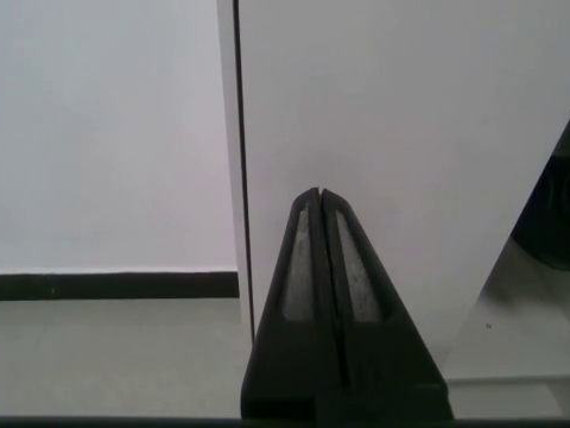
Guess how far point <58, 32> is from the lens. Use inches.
20.4 inches
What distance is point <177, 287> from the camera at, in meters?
0.795 meters
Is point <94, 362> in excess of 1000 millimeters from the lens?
no
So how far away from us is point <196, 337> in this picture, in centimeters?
75.6 centimeters
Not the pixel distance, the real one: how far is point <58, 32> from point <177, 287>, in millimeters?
484 millimeters
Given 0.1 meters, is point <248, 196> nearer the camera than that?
no
